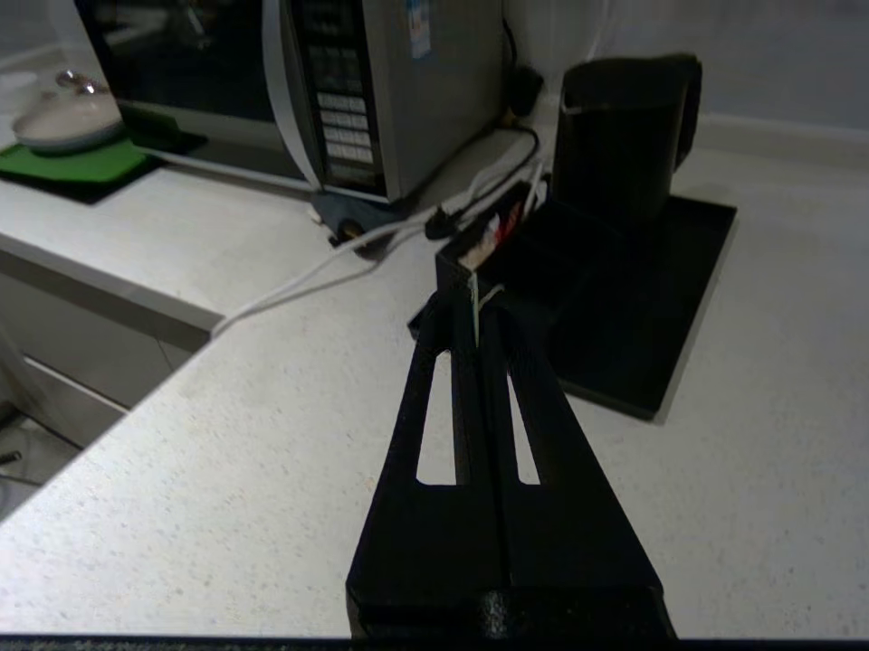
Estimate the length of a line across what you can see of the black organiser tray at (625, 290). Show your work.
True size ≈ 20.2 cm
Opposite edges: (503, 243), (694, 317)
Apparent size = √((694 − 503)² + (317 − 243)²) = 205 px
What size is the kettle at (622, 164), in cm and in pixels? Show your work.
True size ≈ 16.8 cm
Opposite edges: (616, 228), (634, 59)
Apparent size = √((634 − 616)² + (228 − 59)²) = 170 px
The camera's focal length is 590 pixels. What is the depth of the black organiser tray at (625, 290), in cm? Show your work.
Distance = focal length × true size ÷ apparent size = 590 × 20.2 ÷ 205 = 58.1 cm
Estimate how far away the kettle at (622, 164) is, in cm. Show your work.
Distance = focal length × true size ÷ apparent size = 590 × 16.8 ÷ 170 = 58.3 cm
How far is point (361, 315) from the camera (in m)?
0.62
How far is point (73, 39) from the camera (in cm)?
142.4
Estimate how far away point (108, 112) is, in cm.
101.5
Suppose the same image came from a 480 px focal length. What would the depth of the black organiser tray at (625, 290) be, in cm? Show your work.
Distance = focal length × true size ÷ apparent size = 480 × 20.2 ÷ 205 = 47.3 cm
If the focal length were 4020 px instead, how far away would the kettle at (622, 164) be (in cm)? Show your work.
Distance = focal length × true size ÷ apparent size = 4020 × 16.8 ÷ 170 = 397.3 cm
